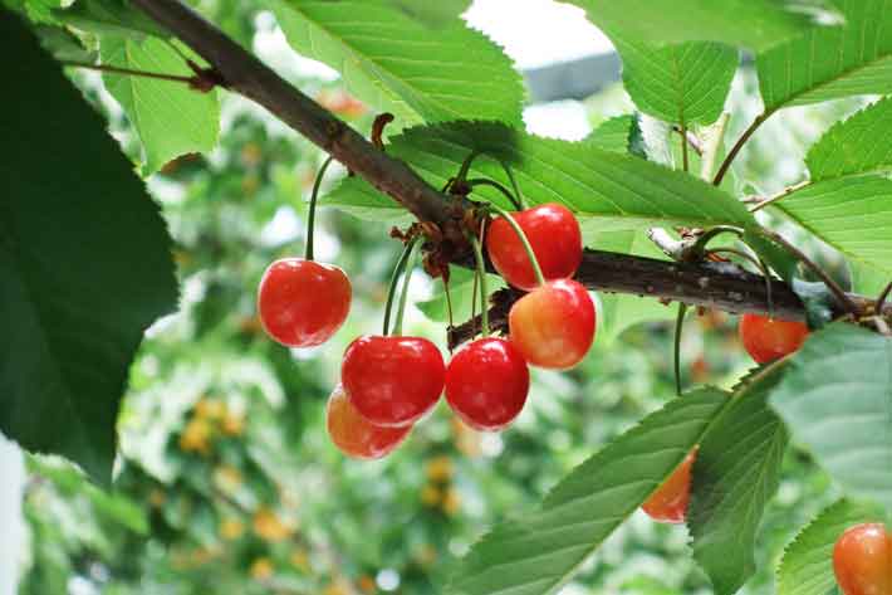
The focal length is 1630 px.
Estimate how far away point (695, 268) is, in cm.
37.1
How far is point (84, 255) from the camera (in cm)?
28.5
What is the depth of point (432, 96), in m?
0.374
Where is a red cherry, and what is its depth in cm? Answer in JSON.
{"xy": [392, 378], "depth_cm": 35.5}
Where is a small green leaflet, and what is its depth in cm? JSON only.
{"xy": [562, 179], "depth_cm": 36.5}
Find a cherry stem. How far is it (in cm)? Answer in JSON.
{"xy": [313, 208], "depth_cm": 38.7}
